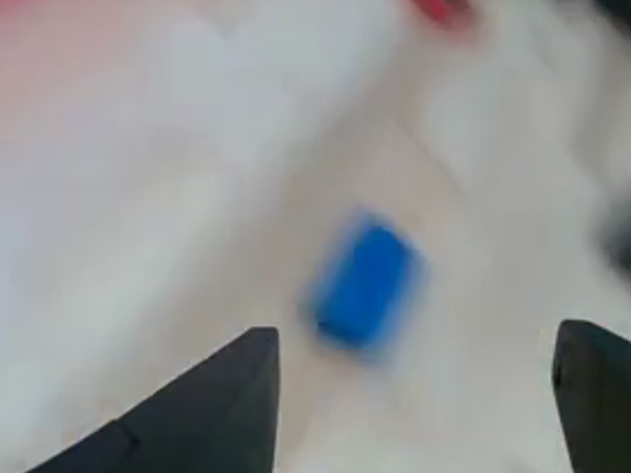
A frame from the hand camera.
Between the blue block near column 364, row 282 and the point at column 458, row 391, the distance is 2.7 in.
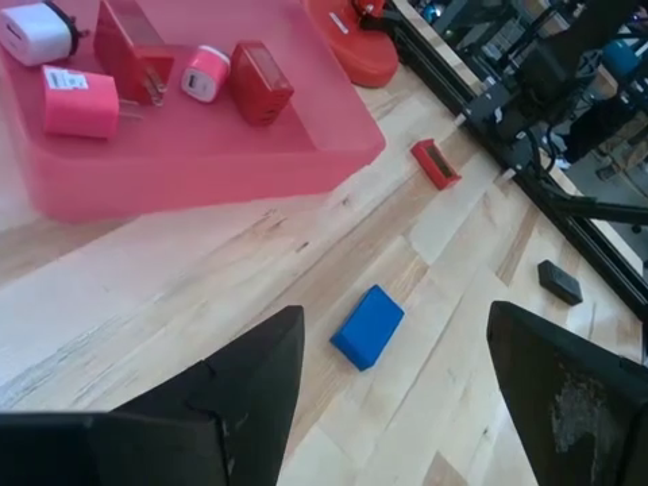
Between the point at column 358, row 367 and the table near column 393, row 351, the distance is 1.7 in.
